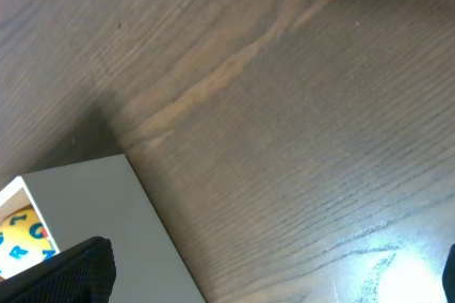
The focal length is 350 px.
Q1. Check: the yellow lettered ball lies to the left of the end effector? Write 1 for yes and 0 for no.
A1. 1

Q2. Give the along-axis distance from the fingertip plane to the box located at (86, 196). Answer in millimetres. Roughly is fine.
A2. 163

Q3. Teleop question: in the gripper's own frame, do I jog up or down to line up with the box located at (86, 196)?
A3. down

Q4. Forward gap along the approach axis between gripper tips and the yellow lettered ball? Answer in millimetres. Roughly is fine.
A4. 152

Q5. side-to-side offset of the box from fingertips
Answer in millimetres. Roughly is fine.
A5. 153 to the left

